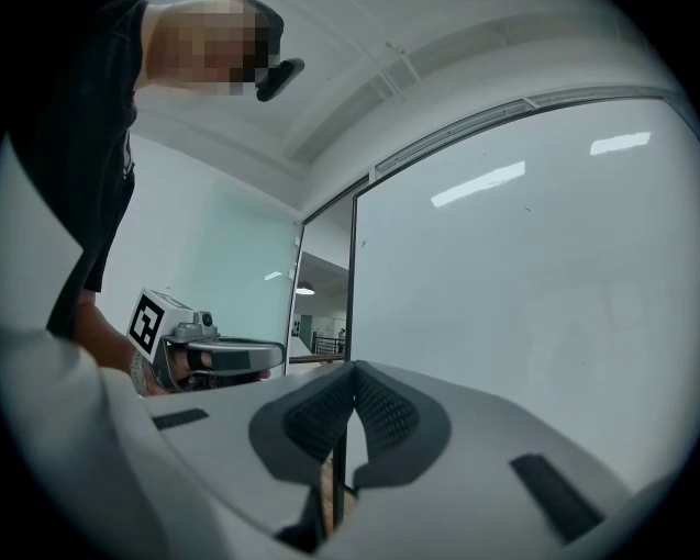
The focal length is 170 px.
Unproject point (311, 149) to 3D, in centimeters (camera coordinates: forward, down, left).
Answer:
(189.8, -177.6, 53.2)

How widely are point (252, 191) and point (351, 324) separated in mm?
1598

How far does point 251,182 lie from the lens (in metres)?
1.547

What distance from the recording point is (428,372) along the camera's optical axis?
0.260 meters

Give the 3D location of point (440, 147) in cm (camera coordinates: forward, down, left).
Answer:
(33.9, -35.5, -23.9)

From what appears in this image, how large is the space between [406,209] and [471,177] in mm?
169

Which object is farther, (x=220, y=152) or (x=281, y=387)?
(x=220, y=152)

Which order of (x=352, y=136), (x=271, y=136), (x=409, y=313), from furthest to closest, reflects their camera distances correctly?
(x=271, y=136)
(x=352, y=136)
(x=409, y=313)

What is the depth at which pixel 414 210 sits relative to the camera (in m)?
0.364

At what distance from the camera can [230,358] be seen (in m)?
0.139

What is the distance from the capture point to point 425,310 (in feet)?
0.968

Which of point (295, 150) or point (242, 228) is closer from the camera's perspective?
point (242, 228)

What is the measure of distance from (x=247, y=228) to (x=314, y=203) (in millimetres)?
678

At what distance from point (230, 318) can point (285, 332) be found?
47.9cm

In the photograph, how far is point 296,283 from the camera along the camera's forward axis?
5.016ft

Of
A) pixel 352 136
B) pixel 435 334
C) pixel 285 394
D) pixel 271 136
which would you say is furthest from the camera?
pixel 271 136

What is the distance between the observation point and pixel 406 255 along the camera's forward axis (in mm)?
355

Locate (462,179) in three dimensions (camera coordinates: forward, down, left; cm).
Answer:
(28.7, -22.0, -24.3)

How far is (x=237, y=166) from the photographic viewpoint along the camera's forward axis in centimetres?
144.0

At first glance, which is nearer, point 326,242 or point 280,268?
point 280,268

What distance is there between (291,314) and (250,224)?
0.883 m

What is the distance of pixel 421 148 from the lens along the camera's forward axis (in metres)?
0.835

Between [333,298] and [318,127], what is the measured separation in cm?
307.1
